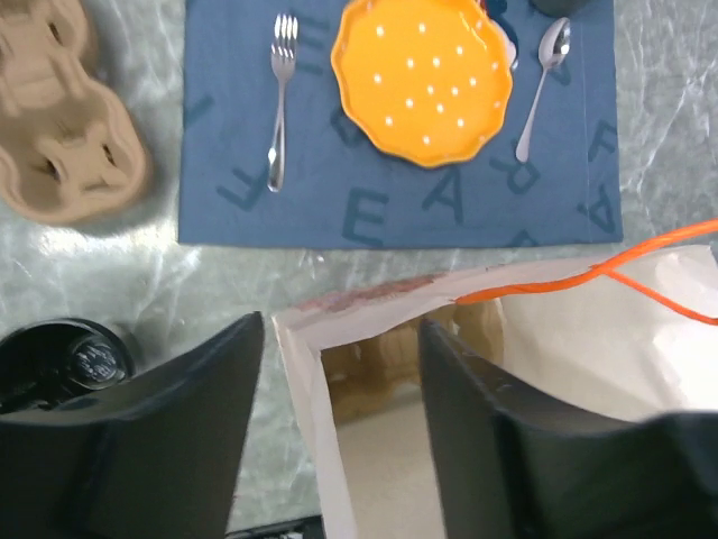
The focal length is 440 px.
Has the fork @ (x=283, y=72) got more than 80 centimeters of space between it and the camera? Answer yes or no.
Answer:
no
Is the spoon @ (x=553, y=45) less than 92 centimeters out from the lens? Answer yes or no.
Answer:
yes
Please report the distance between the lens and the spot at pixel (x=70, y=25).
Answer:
Depth: 33.4 centimeters.
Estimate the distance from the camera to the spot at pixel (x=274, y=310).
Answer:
Roughly 42.9 centimeters from the viewpoint.
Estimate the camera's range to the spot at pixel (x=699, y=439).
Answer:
I'd estimate 3.2 centimeters.
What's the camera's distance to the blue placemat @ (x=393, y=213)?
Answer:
45.7 centimeters.
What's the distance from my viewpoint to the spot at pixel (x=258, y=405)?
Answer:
42.4 centimeters, roughly.
